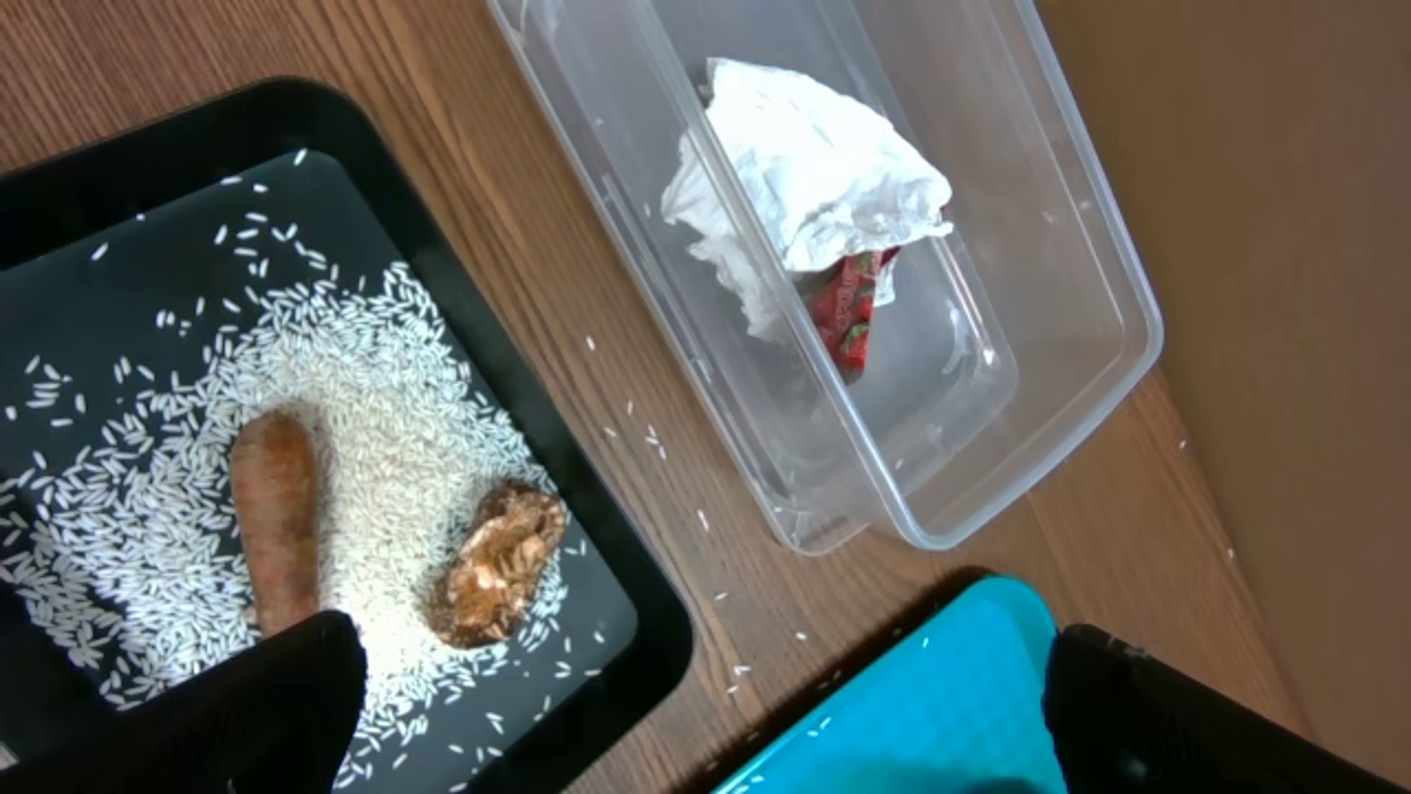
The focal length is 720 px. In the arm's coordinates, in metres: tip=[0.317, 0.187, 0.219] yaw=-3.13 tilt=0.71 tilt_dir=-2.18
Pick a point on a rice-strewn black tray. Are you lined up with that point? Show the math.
Rice-strewn black tray: pixel (128, 197)
Spot straight below the gripper: (468, 530)
Offset right in the image ≈ -0.118 m
Offset up in the image ≈ 0.116 m
Image right, in the arm's axes = (cos(yaw), sin(yaw)) = (cos(-3.13), sin(-3.13)) = (-1.000, -0.012)
Image up, in the arm's axes = (-sin(yaw), cos(yaw)) = (0.012, -1.000)
Move = offset right × image right + offset up × image up = -0.118 × (-1.000, -0.012) + 0.116 × (0.012, -1.000) = (0.119, -0.115) m
Goal = tip + move = (0.317, 0.187) + (0.119, -0.115) = (0.436, 0.072) m
Distance to move = √(0.119² + (-0.115)²) = 0.165 m
Lined up (within 0.02 m)? 0.165 ≥ 0.02, so no
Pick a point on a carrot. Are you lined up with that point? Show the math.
Carrot: pixel (272, 455)
Spot straight below the gripper: (468, 530)
Offset right in the image ≈ -0.068 m
Offset up in the image ≈ 0.028 m
Image right, in the arm's axes = (cos(yaw), sin(yaw)) = (cos(-3.13), sin(-3.13)) = (-1.000, -0.012)
Image up, in the arm's axes = (-sin(yaw), cos(yaw)) = (0.012, -1.000)
Move = offset right × image right + offset up × image up = -0.068 × (-1.000, -0.012) + 0.028 × (0.012, -1.000) = (0.068, -0.027) m
Goal = tip + move = (0.317, 0.187) + (0.068, -0.027) = (0.385, 0.160) m
Distance to move = √(0.068² + (-0.027)²) = 0.073 m
Lined up (within 0.02 m)? 0.073 ≥ 0.02, so no
